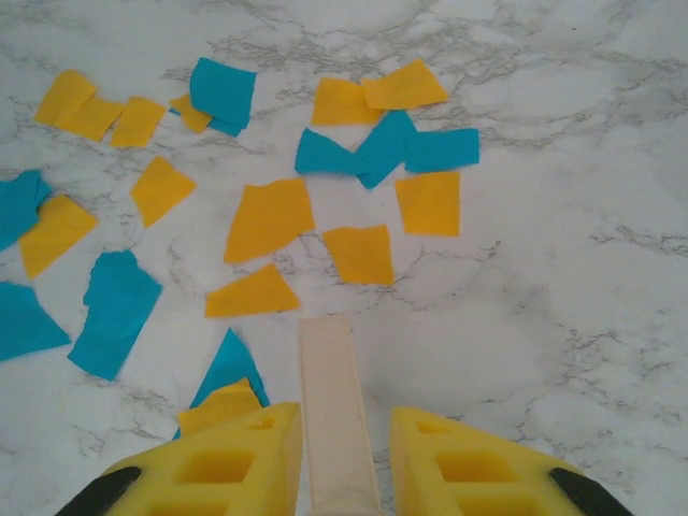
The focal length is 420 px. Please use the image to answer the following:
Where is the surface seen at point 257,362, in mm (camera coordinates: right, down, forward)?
(-59, 69, 288)

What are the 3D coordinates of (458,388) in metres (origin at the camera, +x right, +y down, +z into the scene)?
(0.073, 0.081, 0.269)

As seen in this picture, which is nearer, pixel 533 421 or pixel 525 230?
pixel 533 421

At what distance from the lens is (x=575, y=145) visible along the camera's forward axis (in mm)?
324

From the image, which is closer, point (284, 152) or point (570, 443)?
point (570, 443)

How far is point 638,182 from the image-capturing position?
30.8cm

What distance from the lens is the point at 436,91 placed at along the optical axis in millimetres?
354

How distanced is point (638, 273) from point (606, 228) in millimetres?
37

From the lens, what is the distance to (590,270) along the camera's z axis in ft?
0.94

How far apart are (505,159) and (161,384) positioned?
0.30 m

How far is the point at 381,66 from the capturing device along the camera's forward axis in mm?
371

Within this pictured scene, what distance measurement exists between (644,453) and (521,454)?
245 mm

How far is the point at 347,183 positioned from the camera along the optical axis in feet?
1.09

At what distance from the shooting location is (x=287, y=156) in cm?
34.7

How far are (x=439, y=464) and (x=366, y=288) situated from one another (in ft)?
0.76

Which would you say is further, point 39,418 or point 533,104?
point 533,104

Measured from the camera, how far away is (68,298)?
0.32 meters

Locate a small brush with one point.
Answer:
[334, 399]
